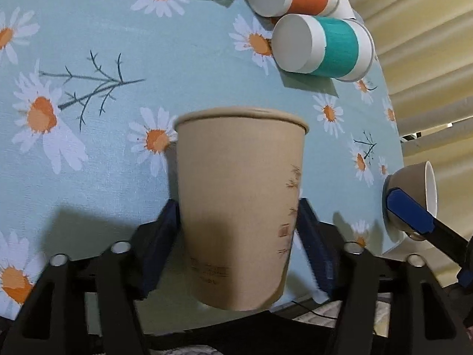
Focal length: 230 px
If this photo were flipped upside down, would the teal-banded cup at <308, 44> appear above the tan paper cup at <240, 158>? No.
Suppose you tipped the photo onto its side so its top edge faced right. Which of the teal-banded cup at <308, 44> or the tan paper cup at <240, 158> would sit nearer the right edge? The teal-banded cup.
